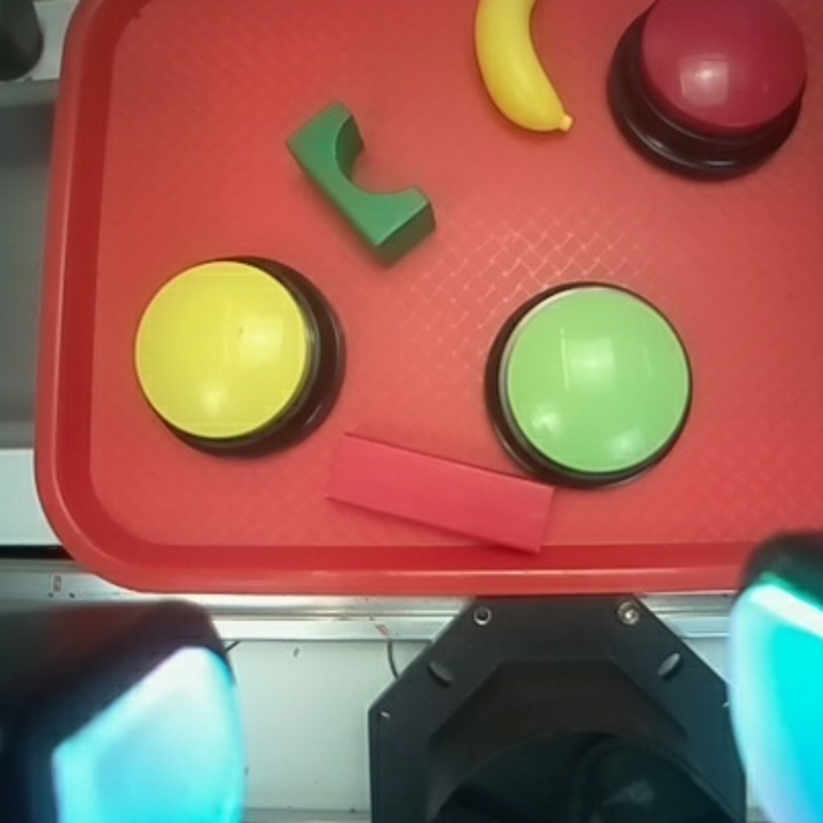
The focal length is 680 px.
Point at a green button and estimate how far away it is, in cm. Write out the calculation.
Location: (591, 382)
Opposite edges: (528, 312), (664, 448)
Span in the image = sqrt((664 - 528)^2 + (448 - 312)^2) = 192 px
Actual span ≈ 7.5 cm
Distance = focal length * actual span / span in the image = 680 * 7.5 / 192 = 26.6 cm
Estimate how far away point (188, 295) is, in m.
0.26
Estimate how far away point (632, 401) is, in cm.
26.3
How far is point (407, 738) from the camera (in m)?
0.26
